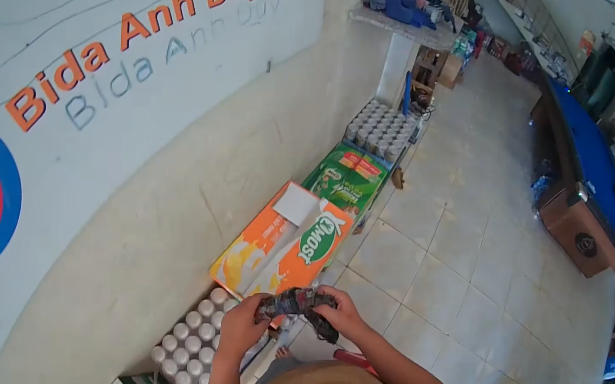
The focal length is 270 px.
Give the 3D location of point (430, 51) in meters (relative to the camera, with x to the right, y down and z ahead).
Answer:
(0.937, -1.066, 1.645)

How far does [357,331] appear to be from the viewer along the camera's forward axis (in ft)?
1.336

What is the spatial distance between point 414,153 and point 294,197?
148.7cm

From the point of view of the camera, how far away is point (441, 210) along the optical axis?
171.6 cm

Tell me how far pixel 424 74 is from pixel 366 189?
1.390m

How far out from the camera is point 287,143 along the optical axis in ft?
2.551

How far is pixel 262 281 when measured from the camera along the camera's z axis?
71.7cm

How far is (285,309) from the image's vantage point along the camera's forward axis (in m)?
0.439

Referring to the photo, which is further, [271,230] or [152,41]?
[271,230]

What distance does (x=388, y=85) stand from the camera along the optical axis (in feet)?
4.304

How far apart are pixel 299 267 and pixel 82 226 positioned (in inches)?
24.36

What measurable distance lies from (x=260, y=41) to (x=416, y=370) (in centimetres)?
61.1

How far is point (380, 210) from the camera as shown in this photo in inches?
66.48

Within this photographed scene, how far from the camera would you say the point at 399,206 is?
1726mm

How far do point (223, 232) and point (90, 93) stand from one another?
1.850 ft

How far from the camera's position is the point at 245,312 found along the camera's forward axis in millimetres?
433

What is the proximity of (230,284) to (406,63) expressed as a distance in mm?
1252

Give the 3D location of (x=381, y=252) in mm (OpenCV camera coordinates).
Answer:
(454, 356, 1548)

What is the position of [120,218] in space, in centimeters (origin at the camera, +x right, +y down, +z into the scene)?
(-27.9, 3.3, 32.5)
